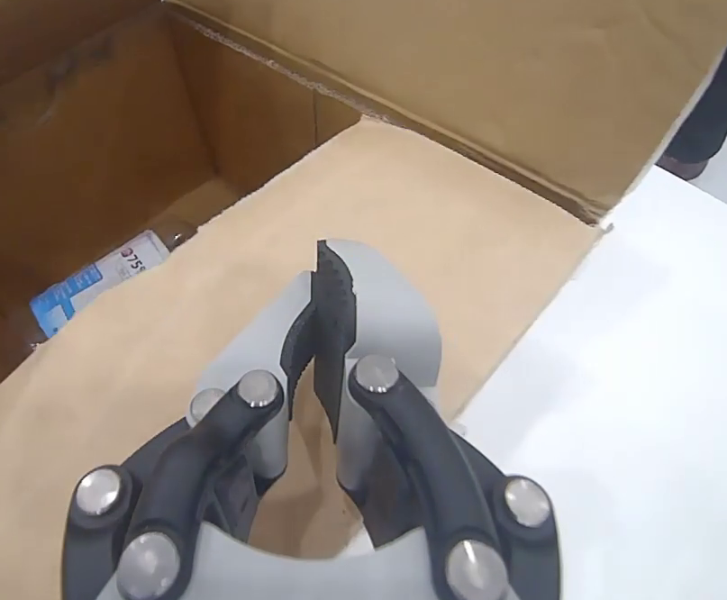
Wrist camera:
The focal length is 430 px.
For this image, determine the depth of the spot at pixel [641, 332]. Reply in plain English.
The camera is 0.326 m from the spot at pixel [641, 332].
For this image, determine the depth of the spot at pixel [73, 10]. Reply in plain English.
The camera is 0.208 m from the spot at pixel [73, 10].
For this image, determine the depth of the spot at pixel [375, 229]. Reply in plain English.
The camera is 0.168 m from the spot at pixel [375, 229].
